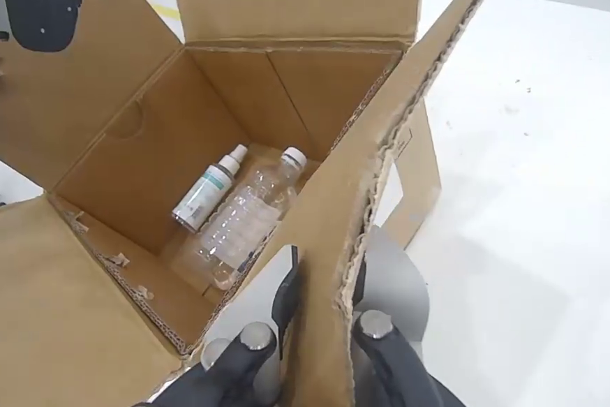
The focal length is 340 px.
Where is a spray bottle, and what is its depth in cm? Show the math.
Location: (209, 188)
Edges: (182, 224), (245, 147)
Size in pixels = √((245 − 182)² + (224 − 147)²) = 99 px
Physical size ≈ 13.3 cm
Distance from the camera = focal length × physical size / size in pixels = 340 × 13.3 / 99 = 45.7 cm
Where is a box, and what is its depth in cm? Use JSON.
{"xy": [114, 126], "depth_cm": 35.6}
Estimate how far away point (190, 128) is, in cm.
41.1
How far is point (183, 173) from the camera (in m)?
0.427
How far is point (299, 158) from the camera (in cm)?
38.9
